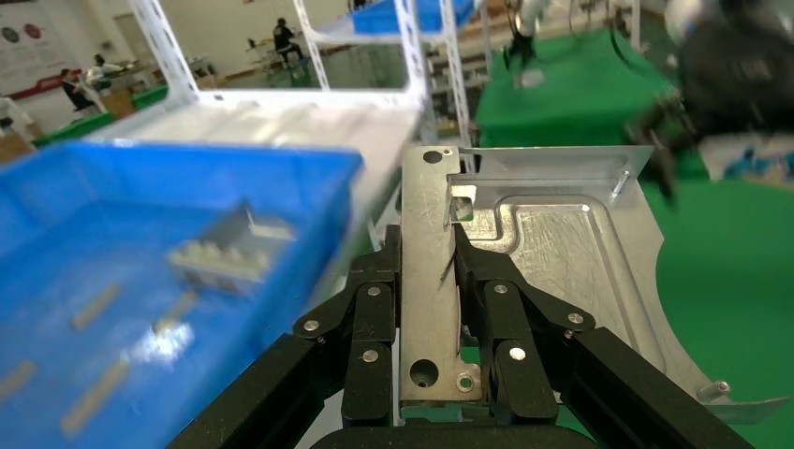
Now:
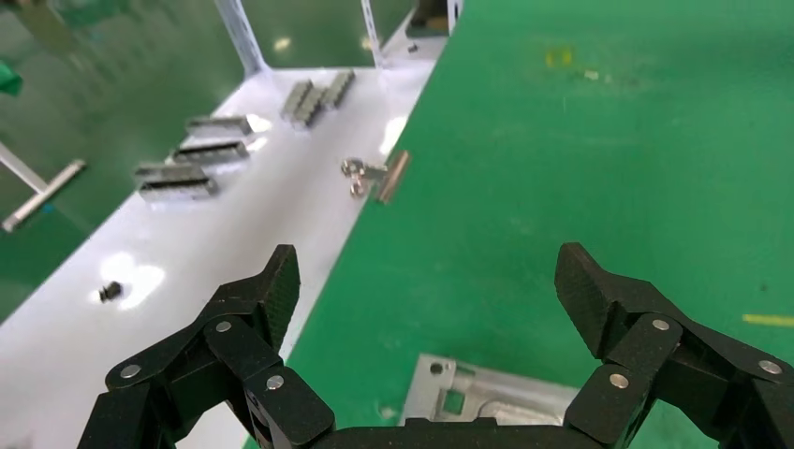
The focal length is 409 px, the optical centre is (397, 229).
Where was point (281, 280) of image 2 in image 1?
on the gripper
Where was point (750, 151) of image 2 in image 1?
out of view
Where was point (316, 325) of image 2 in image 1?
out of view
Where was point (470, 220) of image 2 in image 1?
out of view
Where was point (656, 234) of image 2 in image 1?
out of view
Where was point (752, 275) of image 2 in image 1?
out of view
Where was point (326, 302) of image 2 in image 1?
out of view
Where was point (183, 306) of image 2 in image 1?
out of view
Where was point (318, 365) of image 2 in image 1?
out of view
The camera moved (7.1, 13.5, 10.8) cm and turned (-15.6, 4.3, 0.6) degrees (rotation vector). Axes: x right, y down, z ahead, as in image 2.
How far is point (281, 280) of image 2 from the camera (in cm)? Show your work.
Match in image 1: it moves with the camera, so can't triangulate
Estimated depth ≈ 13.8 cm
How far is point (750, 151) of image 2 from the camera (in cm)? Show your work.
Match in image 1: out of view, so can't triangulate
Estimated depth ≈ 35.8 cm
